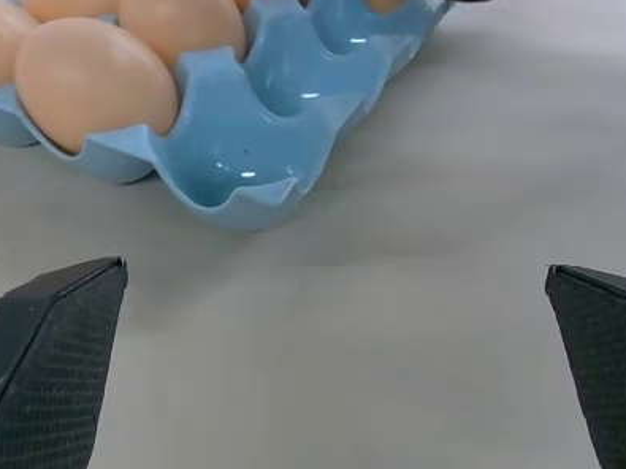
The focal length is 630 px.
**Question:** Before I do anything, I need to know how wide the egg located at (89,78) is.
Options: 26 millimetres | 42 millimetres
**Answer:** 42 millimetres

